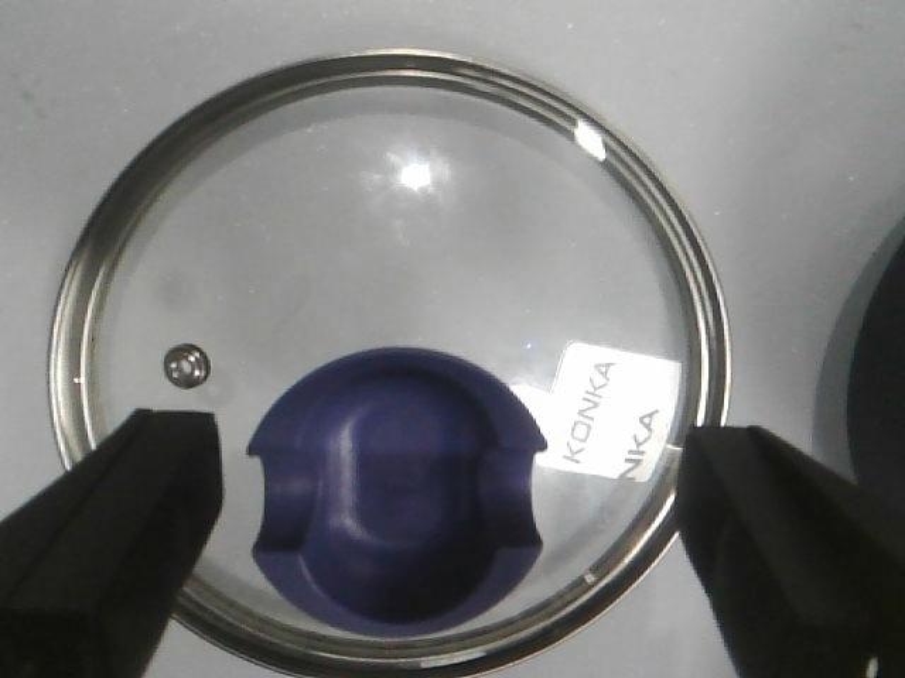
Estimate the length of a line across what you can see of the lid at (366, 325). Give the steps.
Physical size ≈ 17.6 cm
Edge pixels: (204, 104), (584, 622)
Size in pixels = sqrt((584 - 204)^2 + (622 - 104)^2) = 642 px
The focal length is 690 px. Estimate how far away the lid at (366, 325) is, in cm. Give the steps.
Depth = focal length * physical size / size in pixels = 690 * 17.6 / 642 = 18.9 cm
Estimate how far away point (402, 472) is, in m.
0.14
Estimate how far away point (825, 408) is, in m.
0.20
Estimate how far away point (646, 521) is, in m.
0.20
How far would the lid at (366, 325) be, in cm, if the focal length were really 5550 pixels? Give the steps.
Depth = focal length * physical size / size in pixels = 5550 * 17.6 / 642 = 152.1 cm
